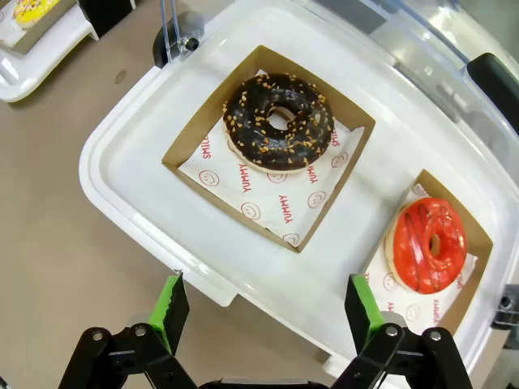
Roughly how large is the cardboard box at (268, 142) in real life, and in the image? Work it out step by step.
Actual size ~ 13.4 cm
Edges: (206, 101), (340, 190)
Apparent size = sqrt((340 - 206)**2 + (190 - 101)**2) = 161 px
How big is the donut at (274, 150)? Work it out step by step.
Actual size ~ 9.1 cm
Edges: (225, 123), (333, 123)
Apparent size = 333 - 225 = 108 px
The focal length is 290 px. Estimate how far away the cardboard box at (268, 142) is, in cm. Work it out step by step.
Distance from the camera = focal length * actual size / apparent size = 290 * 13.4 / 161 = 24.1 cm
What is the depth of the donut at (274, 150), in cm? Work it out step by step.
Distance from the camera = focal length * actual size / apparent size = 290 * 9.1 / 108 = 24.4 cm
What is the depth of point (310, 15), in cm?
29.1
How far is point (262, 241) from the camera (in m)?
0.25
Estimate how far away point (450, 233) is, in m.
0.24
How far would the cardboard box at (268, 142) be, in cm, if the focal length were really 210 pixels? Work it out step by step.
Distance from the camera = focal length * actual size / apparent size = 210 * 13.4 / 161 = 17.5 cm
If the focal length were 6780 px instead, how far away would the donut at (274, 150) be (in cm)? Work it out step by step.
Distance from the camera = focal length * actual size / apparent size = 6780 * 9.1 / 108 = 571.3 cm
